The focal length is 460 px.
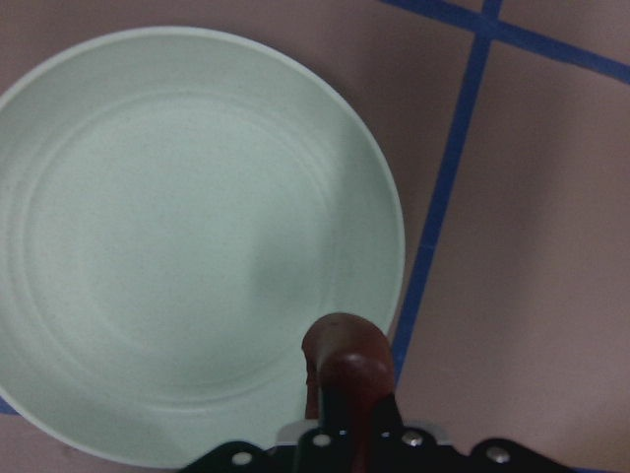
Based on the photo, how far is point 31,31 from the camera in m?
0.202

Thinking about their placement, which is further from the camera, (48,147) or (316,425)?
(48,147)

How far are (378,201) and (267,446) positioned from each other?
13.1cm

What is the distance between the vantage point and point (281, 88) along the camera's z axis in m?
0.207

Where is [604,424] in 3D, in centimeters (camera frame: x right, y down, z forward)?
(18.0, 11.9, 28.5)

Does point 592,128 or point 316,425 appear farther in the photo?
point 592,128

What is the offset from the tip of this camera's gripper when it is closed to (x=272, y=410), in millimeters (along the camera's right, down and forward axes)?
(-36, 30, 70)

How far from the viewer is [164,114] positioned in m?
0.212

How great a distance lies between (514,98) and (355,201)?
10.5cm

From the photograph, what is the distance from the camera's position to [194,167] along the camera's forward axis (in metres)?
0.219

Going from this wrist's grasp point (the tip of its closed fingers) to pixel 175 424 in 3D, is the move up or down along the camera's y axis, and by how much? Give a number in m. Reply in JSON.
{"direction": "down", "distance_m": 0.035}

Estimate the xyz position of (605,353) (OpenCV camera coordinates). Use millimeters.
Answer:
(175, 72, 277)

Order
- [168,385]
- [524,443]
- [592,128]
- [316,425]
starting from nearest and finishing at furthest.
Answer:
[316,425], [168,385], [592,128], [524,443]

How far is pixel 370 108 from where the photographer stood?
0.760 feet

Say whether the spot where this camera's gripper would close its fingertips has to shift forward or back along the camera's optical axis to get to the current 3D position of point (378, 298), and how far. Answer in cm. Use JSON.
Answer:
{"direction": "forward", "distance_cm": 6.5}

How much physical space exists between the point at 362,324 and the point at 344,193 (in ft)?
0.265

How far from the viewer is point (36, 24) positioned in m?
0.202

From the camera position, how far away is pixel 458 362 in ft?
0.857

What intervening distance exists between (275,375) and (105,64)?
165mm

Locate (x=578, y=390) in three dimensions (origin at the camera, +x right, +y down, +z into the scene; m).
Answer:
(0.159, 0.095, 0.278)

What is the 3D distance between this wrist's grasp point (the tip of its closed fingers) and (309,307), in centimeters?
8.1

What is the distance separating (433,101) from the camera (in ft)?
0.775

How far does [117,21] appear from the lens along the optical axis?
20.7 cm

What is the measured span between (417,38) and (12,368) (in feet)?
0.808

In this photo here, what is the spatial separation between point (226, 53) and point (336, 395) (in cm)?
14.7

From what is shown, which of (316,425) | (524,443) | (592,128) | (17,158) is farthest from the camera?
(524,443)

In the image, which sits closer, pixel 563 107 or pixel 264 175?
pixel 264 175
